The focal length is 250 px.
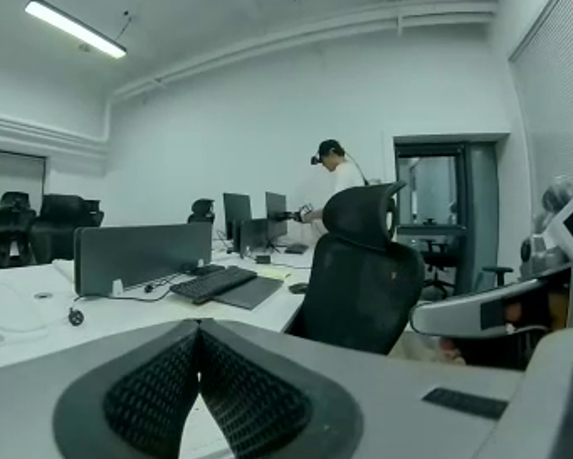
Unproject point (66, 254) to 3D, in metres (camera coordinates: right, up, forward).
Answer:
(-1.368, -0.210, 1.222)

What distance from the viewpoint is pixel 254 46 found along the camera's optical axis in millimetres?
2340

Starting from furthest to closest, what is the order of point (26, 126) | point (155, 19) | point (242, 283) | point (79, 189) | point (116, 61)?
point (79, 189) > point (116, 61) > point (155, 19) > point (26, 126) > point (242, 283)

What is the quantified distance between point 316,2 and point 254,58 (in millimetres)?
994

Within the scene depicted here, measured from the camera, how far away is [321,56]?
2.520 m

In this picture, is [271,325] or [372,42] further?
[372,42]

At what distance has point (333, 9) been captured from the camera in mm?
2436

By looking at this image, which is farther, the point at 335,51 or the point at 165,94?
the point at 165,94

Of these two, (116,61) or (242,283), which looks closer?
(242,283)

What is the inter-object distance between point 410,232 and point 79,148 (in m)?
4.480

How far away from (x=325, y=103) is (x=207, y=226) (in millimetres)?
1973

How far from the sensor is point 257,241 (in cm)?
201.8

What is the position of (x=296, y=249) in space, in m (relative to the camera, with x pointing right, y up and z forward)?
(0.083, -0.163, 2.129)

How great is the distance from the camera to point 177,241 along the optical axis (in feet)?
3.575

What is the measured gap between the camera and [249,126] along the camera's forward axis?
2.751 metres

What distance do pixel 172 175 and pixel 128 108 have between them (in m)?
1.565

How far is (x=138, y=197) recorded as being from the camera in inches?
125.15

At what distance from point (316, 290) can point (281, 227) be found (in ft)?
4.613

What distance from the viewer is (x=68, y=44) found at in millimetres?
1897

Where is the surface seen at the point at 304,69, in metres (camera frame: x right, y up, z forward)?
(0.299, 1.730, 2.575)

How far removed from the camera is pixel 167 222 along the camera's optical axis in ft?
10.065

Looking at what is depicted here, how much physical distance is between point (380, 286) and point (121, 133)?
413.7 cm

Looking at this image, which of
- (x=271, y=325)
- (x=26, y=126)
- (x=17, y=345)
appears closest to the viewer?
(x=17, y=345)
